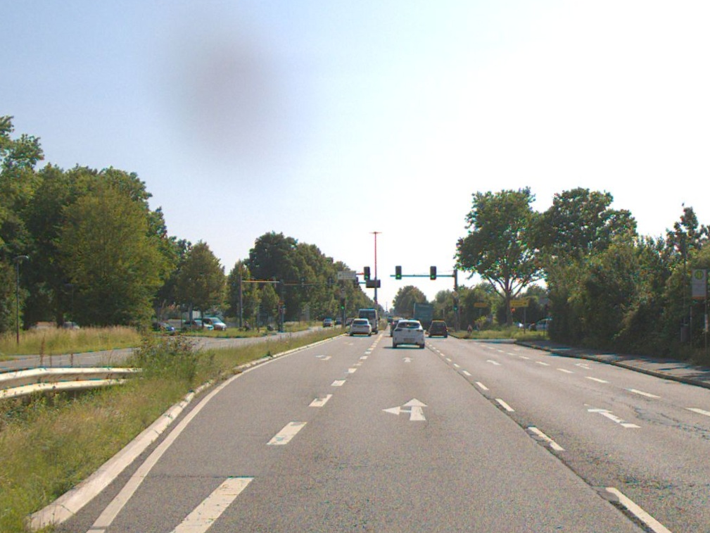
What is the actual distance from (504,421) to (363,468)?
5.67 m

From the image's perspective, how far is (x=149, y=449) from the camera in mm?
13639

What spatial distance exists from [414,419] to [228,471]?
609 cm

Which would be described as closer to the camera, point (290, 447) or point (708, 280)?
point (290, 447)

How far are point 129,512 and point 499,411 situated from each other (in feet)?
34.7

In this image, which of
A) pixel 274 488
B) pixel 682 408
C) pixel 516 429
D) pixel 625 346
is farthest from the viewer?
pixel 625 346

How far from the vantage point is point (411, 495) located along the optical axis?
10.4 meters

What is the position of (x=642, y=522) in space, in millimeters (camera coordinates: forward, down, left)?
(8863, 1943, -2290)

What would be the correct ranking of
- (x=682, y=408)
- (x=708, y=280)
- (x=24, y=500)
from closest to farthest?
1. (x=24, y=500)
2. (x=682, y=408)
3. (x=708, y=280)

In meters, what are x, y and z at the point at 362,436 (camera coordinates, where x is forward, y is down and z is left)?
(15.21, 2.17, -0.10)

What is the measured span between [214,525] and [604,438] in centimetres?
790

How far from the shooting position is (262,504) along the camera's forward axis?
977 centimetres

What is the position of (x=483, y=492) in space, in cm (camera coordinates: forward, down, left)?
(1053, 202, -121)

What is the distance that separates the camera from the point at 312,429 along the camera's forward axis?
16.2 meters

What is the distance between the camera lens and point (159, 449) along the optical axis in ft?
45.8

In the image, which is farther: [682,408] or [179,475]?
[682,408]

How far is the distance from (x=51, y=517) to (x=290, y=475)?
10.3 feet

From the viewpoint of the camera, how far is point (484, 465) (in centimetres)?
1233

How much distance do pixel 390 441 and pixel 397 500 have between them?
15.2 feet

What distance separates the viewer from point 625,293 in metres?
57.9

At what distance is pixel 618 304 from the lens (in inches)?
2226

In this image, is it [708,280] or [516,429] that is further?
[708,280]

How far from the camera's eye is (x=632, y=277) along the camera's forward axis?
189 feet
